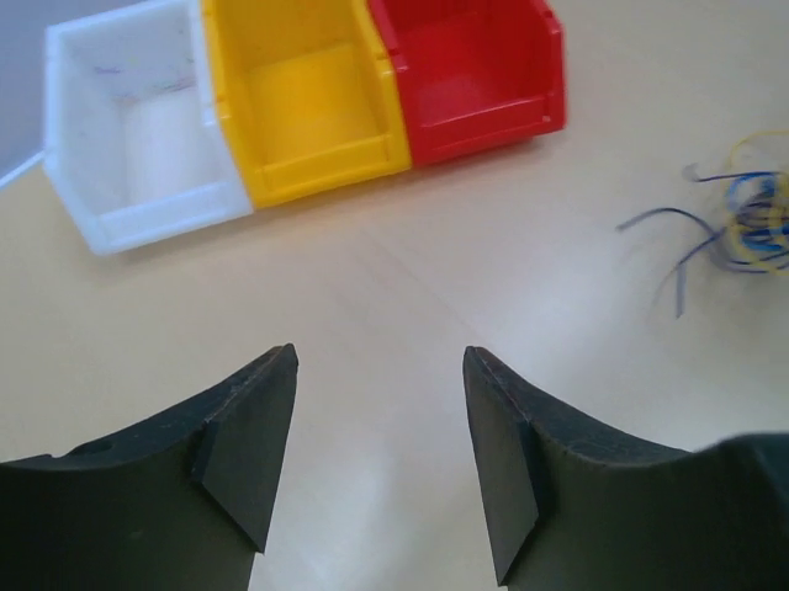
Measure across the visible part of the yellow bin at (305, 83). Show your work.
Actual span ~ 12.1 cm
Edge pixels: (215, 107), (393, 73)
Apparent span = sqrt((393 - 215)**2 + (107 - 73)**2) = 181 px
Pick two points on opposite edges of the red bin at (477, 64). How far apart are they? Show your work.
Actual span ~ 11.6 cm
Edge pixels: (398, 82), (561, 40)
Apparent span = sqrt((561 - 398)**2 + (82 - 40)**2) = 168 px
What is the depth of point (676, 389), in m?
0.310
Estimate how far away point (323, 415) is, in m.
0.322
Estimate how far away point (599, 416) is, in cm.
30.8
